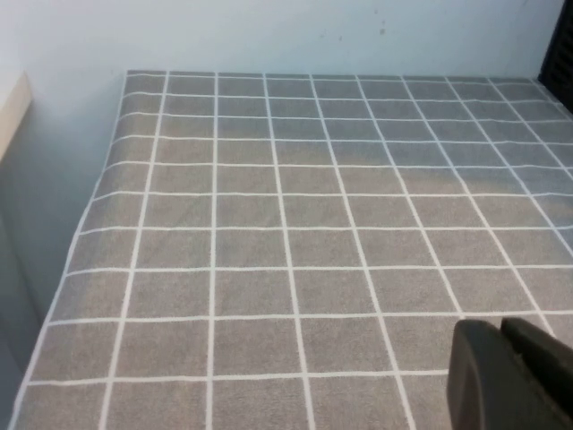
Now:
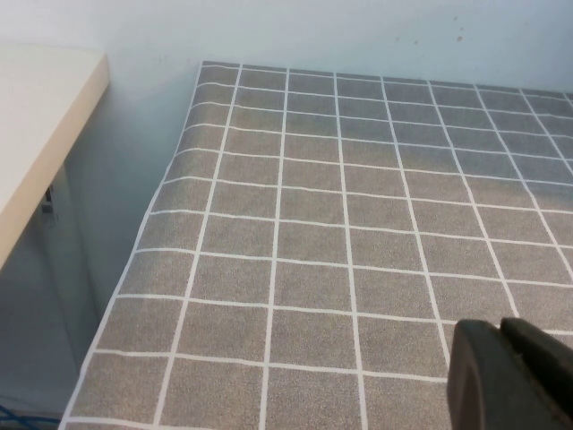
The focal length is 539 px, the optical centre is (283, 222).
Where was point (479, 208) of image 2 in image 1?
[412, 198]
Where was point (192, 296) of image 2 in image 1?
[128, 316]
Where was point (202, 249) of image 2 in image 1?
[137, 266]
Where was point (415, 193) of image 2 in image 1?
[350, 188]
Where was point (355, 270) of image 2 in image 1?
[296, 272]
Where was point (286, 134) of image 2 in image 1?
[219, 140]
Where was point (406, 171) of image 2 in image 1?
[340, 167]
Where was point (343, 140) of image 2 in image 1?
[276, 141]
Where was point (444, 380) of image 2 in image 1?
[389, 374]
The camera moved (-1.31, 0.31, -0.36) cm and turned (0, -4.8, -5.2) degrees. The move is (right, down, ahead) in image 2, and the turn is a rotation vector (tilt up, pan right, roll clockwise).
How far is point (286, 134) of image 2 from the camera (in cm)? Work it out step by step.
In image 1: (219, 140)
Lens distortion: small
With the camera's turn undone = (219, 140) rotated by (0, 4.8, 5.2) degrees = (272, 137)
Disparity in x = 272 - 286 = -14 px
Pixels from centre = 272 - 283 = -11 px
Depth = (focal length * move right - pixels from centre * move ahead) / disparity = (539 * (-1.31) - (-11) * (-0.36)) / (-14) = (-706.09 - 3.96) / (-14) = -710.05 / (-14) = 50.7 cm
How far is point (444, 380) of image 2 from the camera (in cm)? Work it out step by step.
In image 1: (389, 374)
Lens distortion: small
With the camera's turn undone = (389, 374) rotated by (0, 4.8, 5.2) degrees = (422, 388)
Disparity in x = 422 - 444 = -22 px
Pixels from centre = 422 - 283 = 139 px
Depth = (focal length * move right - pixels from centre * move ahead) / disparity = (539 * (-1.31) - 139 * (-0.36)) / (-22) = (-706.09 - (-50.04)) / (-22) = -656.05 / (-22) = 29.8 cm
